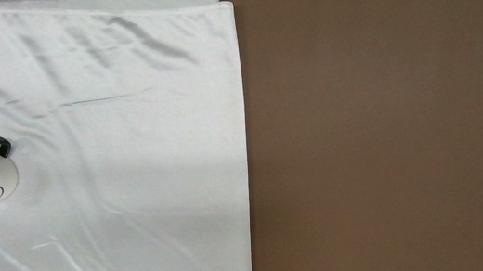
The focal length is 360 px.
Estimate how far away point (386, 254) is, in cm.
62.8
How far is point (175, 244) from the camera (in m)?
0.63
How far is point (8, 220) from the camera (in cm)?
62.7
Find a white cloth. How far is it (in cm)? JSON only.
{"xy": [113, 89], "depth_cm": 59.3}
